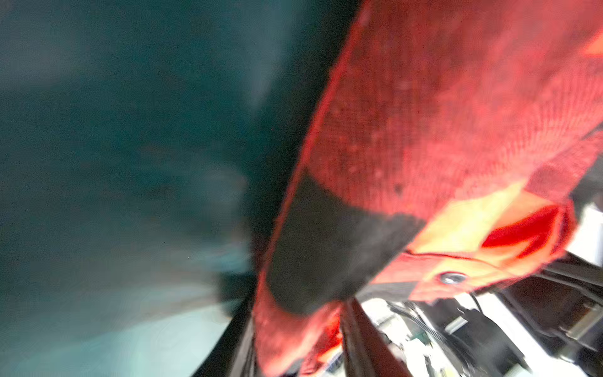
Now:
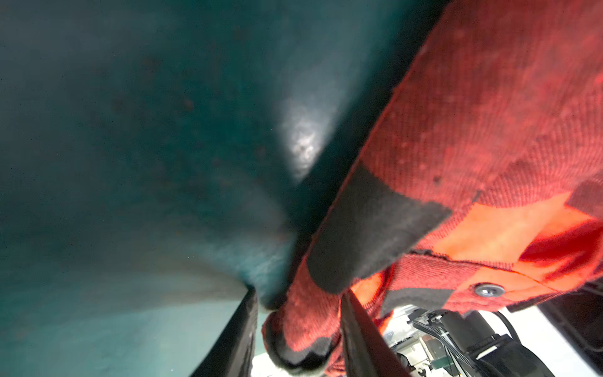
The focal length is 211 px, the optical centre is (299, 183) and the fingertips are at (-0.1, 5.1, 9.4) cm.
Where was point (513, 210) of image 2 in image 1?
[471, 201]
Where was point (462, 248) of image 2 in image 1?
[424, 241]
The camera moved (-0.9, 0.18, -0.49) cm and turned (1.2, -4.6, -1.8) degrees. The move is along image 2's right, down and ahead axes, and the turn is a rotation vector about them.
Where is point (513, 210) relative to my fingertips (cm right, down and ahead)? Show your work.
In image 1: (471, 201)
Lens distortion: small
With the camera's turn undone = (471, 201) rotated by (-1.2, 4.6, 1.8) degrees = (501, 213)
Disparity in x = 501 - 513 = -12 px
Pixels from centre = 501 - 299 = 202 px
Depth = (focal length * move right - pixels from centre * move ahead) / disparity = (211 * (-0.9) - 202 * (-0.49)) / (-12) = (-189.9 - (-98.98)) / (-12) = -90.92 / (-12) = 7.6 cm
Right of the camera = (x - centre x) * depth / focal length = (513 - 299) * 7.6 / 211 = 7.7 cm
Down from the camera = (y - centre y) * depth / focal length = (210 - 183) * 7.6 / 211 = 1.0 cm
From the fingertips = (right, down, depth) - fingertips = (7.7, 1.0, 7.6) - (-0.1, 5.1, 9.4) = (7.8, -4.1, -1.8) cm
Is that point where the fingertips would close? no
